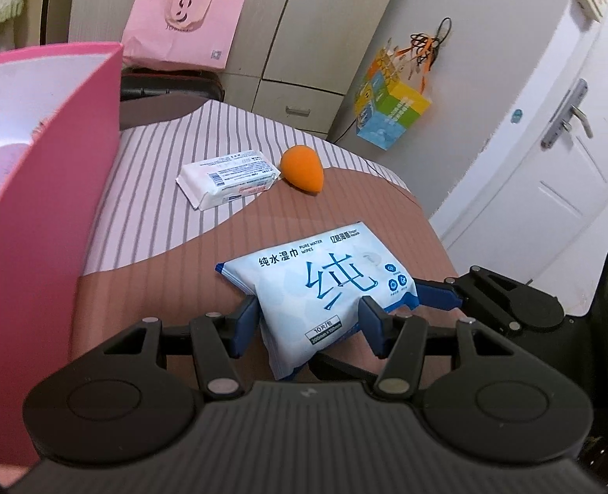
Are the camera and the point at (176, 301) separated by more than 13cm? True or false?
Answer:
true
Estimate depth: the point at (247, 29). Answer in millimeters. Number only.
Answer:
704
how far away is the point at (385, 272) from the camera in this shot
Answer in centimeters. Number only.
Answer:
18.1
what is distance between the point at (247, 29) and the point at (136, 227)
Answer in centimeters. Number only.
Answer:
83.4
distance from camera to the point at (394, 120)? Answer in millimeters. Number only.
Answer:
658
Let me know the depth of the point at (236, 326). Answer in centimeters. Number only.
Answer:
11.4
